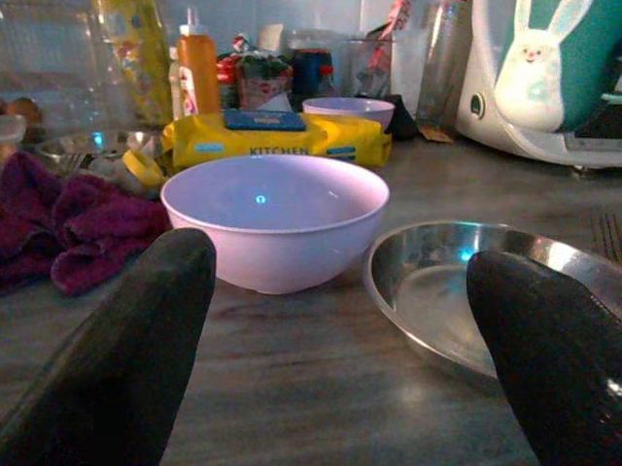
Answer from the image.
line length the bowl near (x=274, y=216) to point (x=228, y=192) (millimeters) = 38
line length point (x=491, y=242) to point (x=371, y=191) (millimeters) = 93
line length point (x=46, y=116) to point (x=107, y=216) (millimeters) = 461
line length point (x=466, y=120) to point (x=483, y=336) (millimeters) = 597
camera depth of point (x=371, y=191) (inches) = 11
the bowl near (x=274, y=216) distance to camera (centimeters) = 30
